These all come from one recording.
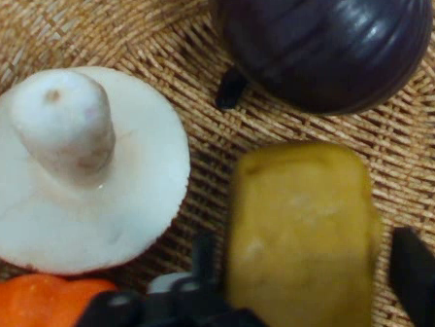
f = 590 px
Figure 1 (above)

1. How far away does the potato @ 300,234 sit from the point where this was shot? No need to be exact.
7 inches
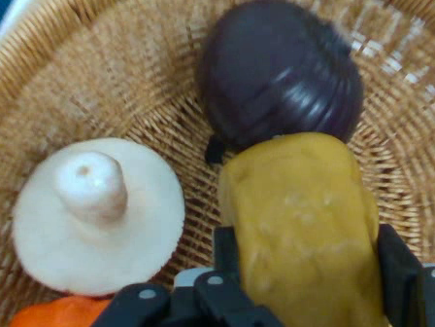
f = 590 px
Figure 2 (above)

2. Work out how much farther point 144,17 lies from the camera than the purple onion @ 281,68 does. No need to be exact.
2 inches
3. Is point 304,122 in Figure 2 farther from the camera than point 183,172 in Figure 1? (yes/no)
Yes
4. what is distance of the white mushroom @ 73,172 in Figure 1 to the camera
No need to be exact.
7 inches
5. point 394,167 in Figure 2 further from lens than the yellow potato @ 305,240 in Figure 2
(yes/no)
Yes
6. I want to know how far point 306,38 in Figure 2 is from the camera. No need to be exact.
10 inches
